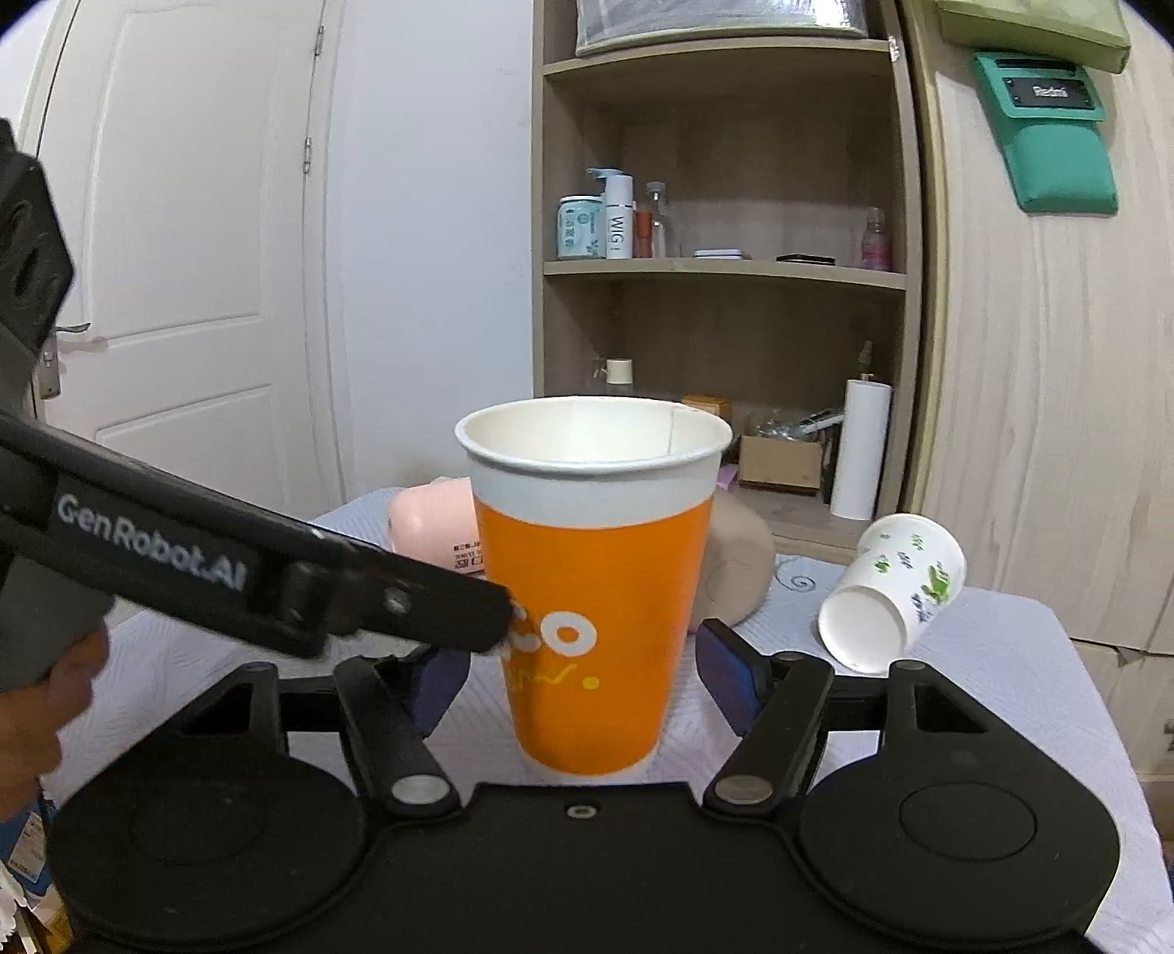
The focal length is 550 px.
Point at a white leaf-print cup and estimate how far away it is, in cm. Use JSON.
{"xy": [907, 574], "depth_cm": 23.7}
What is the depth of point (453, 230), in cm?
110.8
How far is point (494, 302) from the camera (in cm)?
112.9
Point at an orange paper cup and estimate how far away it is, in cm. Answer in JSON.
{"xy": [593, 494], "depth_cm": 13.0}
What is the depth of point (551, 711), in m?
0.169
